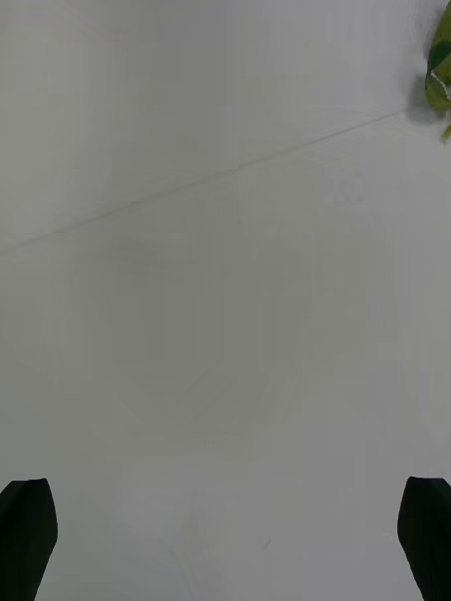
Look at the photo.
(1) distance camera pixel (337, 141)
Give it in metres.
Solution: 0.314
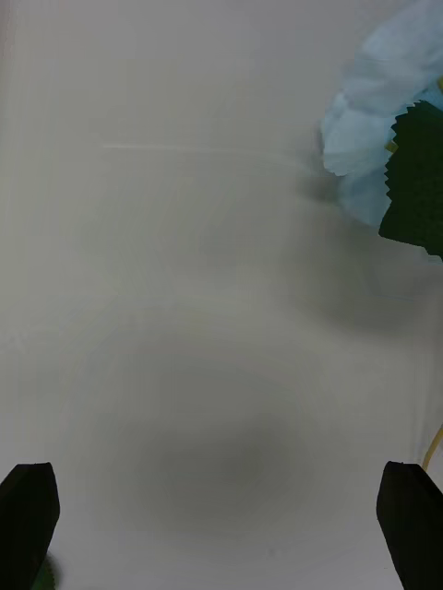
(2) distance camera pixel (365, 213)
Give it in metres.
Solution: 0.190
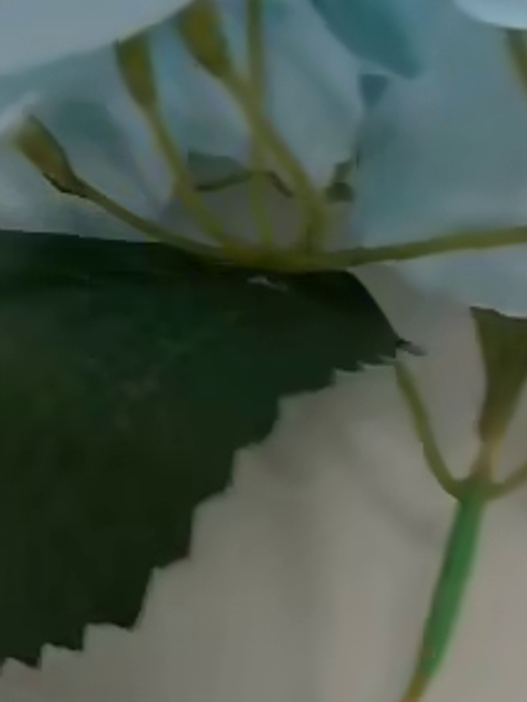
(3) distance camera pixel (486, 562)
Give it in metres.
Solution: 0.167
